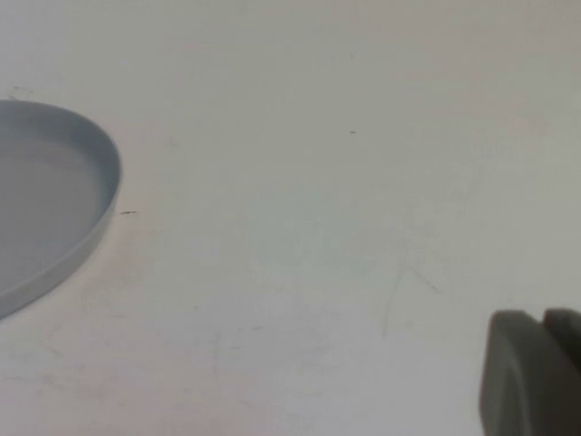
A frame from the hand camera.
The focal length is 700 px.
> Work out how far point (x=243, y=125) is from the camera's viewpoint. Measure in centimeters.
~45.4 cm.
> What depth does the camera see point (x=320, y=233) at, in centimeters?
~37.0 cm.
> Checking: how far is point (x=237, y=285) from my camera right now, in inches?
~13.3 in.
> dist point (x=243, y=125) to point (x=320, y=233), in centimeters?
~11.7 cm.
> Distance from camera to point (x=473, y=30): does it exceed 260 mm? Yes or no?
Yes.
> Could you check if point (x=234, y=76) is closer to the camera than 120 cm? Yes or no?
Yes.
